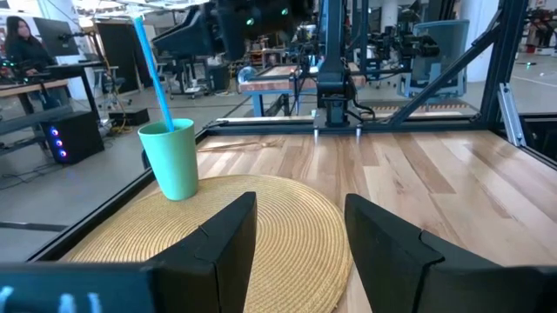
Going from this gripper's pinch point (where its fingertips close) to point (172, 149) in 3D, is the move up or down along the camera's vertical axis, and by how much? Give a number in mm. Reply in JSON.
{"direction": "up", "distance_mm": 33}

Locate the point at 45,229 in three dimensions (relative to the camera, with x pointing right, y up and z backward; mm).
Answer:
(-1586, -478, -1882)

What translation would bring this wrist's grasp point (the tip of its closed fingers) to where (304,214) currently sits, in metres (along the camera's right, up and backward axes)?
(0.024, -0.061, -0.299)

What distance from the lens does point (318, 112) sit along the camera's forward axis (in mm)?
807

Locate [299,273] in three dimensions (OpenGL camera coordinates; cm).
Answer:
(2.1, -12.5, -30.8)

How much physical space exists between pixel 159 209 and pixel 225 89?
501.2cm

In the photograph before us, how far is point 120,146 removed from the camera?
336.2cm

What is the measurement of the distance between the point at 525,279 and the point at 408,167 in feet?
1.742

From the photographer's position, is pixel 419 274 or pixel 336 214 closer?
pixel 419 274

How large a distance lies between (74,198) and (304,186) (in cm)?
248.4

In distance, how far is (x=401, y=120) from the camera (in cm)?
70.1

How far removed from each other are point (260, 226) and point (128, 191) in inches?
10.36

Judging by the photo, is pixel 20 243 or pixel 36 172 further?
pixel 36 172

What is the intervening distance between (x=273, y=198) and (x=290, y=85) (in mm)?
1321

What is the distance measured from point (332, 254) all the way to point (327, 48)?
50.0 centimetres

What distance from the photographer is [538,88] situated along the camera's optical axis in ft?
8.629

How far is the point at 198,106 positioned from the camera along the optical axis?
14.167 feet

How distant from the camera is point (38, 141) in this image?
311.3cm

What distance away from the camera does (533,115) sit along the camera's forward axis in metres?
0.647

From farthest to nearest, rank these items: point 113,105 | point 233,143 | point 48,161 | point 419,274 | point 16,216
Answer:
point 113,105 → point 48,161 → point 16,216 → point 233,143 → point 419,274

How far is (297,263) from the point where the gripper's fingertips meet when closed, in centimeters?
23.5

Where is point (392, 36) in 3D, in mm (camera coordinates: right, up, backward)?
(682, 741, -1695)

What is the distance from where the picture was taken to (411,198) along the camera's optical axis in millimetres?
431

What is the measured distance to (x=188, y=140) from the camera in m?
0.442

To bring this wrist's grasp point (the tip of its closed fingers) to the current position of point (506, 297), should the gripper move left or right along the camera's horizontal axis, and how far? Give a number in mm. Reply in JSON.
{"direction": "right", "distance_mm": 24}

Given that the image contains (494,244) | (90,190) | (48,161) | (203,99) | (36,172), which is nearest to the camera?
(494,244)

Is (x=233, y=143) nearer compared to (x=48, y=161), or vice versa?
(x=233, y=143)
